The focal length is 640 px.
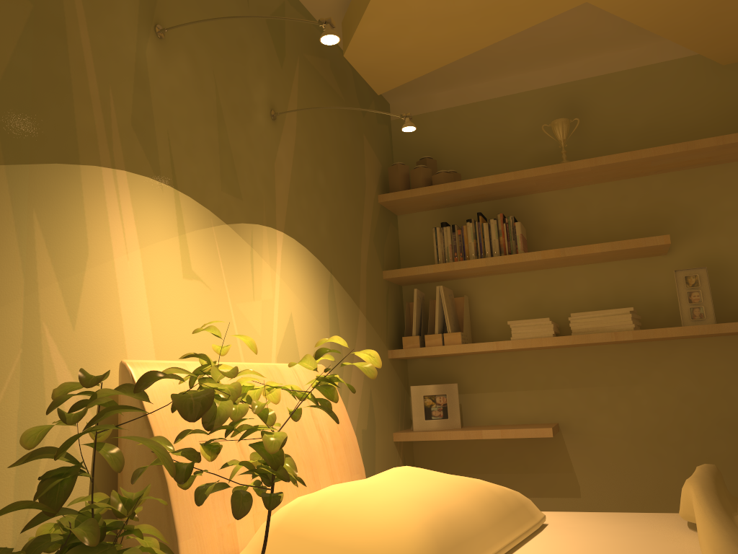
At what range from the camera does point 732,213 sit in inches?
117

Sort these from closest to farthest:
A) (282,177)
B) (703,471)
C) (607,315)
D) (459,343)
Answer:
(703,471) → (282,177) → (607,315) → (459,343)

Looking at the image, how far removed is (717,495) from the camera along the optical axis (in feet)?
5.20

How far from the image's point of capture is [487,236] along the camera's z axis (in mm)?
3121

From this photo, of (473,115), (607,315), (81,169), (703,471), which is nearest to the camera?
(81,169)

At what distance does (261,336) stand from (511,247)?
1492mm

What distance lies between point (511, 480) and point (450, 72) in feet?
6.91

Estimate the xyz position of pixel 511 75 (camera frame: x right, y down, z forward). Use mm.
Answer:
(764, -1081, 3429)

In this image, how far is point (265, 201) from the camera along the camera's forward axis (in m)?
2.19

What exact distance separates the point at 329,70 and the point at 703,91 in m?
1.80

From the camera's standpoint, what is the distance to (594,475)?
3026mm

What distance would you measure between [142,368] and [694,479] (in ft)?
4.67

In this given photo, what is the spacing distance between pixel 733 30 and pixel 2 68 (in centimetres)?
267

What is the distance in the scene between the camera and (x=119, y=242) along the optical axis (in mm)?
1517

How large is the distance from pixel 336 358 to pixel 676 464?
164 cm

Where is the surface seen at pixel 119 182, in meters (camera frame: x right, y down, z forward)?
(-0.60, -0.23, 1.54)

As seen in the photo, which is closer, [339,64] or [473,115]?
[339,64]

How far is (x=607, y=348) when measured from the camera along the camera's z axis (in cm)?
308

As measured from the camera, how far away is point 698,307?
2.81 metres

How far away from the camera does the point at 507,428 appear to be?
299 centimetres

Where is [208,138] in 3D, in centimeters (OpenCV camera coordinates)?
(-48, -41, 192)

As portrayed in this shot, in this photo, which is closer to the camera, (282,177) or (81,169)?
(81,169)

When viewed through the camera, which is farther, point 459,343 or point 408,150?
point 408,150
